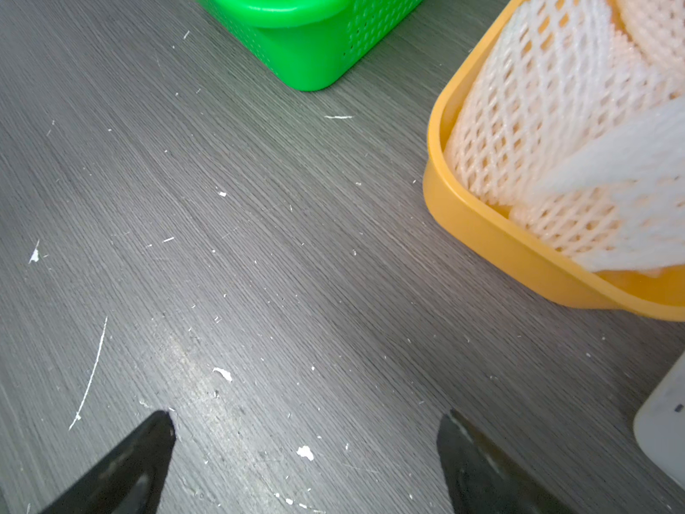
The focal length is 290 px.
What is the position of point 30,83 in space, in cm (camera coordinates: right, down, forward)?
(-34.2, -17.8, 27.8)

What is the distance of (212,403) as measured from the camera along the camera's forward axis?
19.6cm

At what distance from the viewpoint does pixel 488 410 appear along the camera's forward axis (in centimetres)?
19.2

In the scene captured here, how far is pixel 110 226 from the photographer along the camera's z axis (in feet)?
0.76

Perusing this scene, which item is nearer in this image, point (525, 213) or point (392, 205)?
point (525, 213)

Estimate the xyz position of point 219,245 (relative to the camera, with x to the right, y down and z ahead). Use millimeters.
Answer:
(-101, -9, 225)

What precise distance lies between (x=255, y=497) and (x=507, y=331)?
194 mm

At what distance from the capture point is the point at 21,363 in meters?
0.21

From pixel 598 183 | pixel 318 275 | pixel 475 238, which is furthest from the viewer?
pixel 318 275

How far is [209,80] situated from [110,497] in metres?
0.30

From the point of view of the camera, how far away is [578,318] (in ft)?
0.67

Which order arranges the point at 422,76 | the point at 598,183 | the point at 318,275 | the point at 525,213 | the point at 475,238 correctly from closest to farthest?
the point at 598,183 → the point at 525,213 → the point at 475,238 → the point at 318,275 → the point at 422,76

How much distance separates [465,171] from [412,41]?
16.2 centimetres

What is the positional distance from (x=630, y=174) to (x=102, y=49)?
44.3cm

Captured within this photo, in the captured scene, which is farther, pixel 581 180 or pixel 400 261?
pixel 400 261

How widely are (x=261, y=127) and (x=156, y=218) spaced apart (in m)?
0.12

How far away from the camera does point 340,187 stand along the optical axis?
0.766 ft

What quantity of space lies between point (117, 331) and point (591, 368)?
1.090 feet

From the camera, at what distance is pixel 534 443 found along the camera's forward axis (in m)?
0.19

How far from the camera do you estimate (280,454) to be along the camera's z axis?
187 millimetres

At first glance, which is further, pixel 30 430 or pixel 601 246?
pixel 30 430

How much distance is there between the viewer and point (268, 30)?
179 mm

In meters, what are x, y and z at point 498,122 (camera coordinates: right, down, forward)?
(0.081, -0.066, 0.163)
